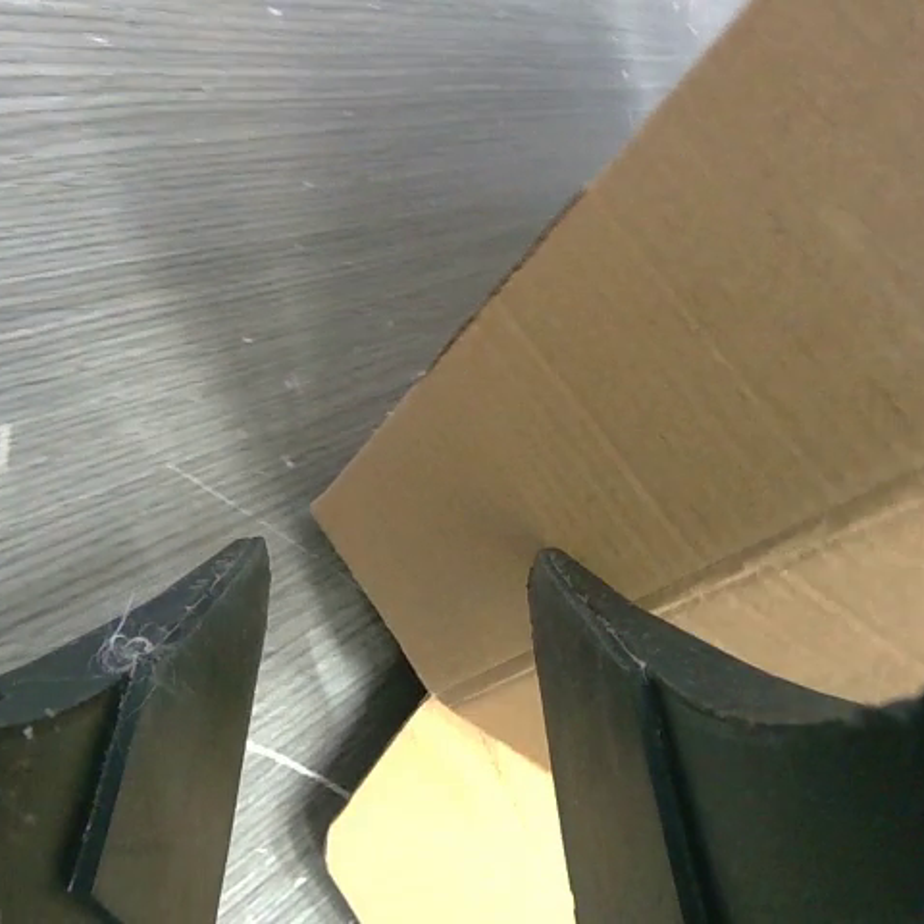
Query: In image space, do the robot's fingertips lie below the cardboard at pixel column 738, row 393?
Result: yes
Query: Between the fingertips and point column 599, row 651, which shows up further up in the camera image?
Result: the fingertips
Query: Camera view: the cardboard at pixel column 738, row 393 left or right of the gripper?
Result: right
